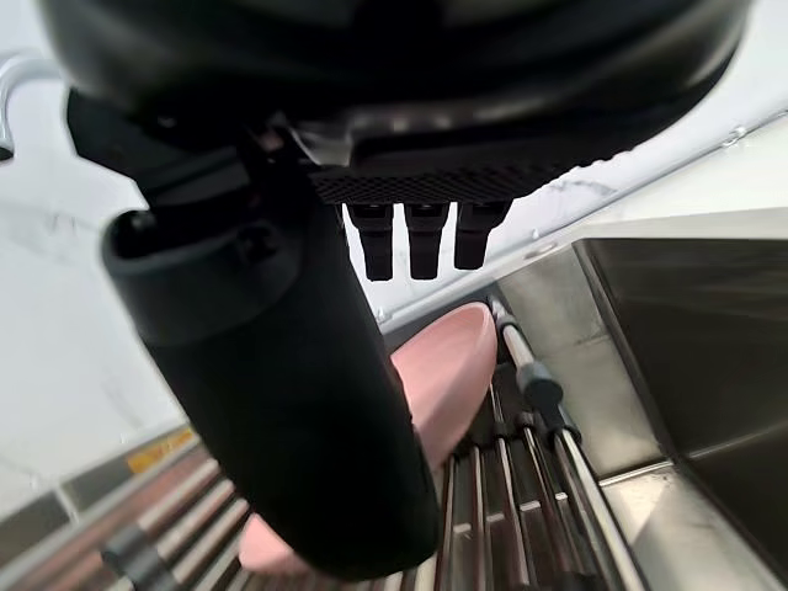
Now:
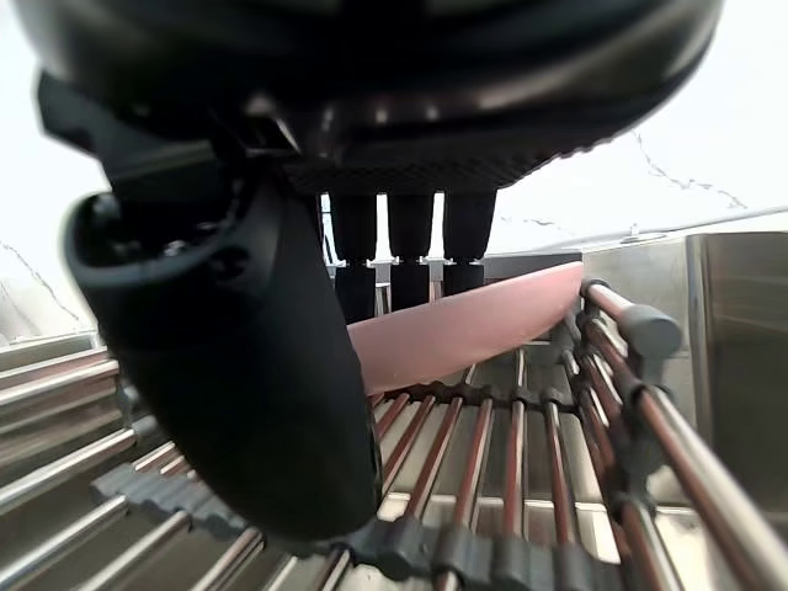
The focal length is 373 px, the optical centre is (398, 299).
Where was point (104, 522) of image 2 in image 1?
out of view
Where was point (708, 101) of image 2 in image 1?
hidden
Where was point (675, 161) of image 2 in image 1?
hidden
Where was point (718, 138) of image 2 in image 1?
hidden
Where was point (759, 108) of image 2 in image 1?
hidden
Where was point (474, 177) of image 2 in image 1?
on the gripper
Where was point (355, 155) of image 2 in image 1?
on the gripper
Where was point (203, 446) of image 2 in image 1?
on the gripper
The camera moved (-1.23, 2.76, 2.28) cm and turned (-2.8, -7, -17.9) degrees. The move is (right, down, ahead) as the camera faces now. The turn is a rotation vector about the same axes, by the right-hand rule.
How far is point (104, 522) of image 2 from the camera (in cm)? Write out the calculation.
In image 1: out of view, so can't triangulate
Estimated depth ≈ 13.8 cm
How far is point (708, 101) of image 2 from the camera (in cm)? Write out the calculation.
In image 1: hidden, so can't triangulate
Estimated depth ≈ 34.9 cm
